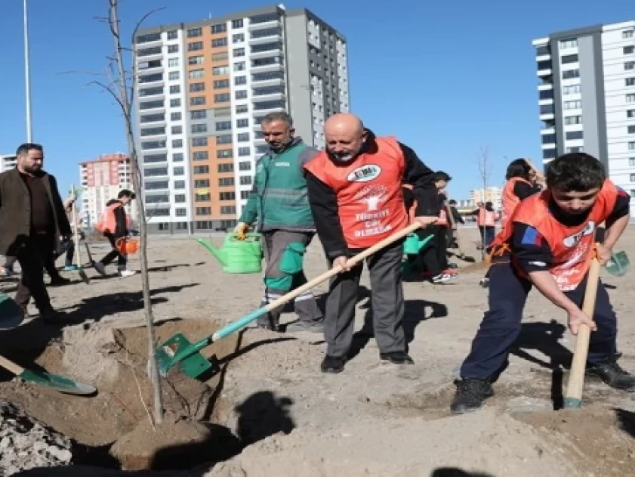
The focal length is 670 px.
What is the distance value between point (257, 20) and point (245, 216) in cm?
7712

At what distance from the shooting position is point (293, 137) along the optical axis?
17.4ft

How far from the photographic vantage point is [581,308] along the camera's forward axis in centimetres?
367

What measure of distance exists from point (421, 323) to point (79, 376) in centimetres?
288

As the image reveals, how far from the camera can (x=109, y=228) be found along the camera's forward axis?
37.8 ft

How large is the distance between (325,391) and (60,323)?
284cm

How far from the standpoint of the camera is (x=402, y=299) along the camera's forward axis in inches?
171

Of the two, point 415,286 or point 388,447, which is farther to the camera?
point 415,286

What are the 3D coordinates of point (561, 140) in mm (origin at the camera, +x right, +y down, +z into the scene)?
(25418, -10278, 72410)

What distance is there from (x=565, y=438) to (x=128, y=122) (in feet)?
7.79

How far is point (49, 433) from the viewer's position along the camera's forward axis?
3274 mm

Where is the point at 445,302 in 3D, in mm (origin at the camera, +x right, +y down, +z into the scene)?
(1333, 674, 7170)

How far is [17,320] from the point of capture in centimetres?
488

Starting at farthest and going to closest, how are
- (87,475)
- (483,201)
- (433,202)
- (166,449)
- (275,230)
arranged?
(483,201) → (275,230) → (433,202) → (166,449) → (87,475)

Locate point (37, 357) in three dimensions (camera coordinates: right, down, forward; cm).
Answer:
(-206, 88, 480)

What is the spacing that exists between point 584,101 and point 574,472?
74629 millimetres

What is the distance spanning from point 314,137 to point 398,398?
74.7m

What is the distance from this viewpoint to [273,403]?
151 inches

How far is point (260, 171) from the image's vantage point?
5286 millimetres

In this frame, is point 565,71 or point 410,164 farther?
point 565,71

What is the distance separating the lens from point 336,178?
4.11 metres

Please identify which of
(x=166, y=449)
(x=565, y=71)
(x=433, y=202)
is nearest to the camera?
(x=166, y=449)

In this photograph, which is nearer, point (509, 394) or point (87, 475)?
point (87, 475)
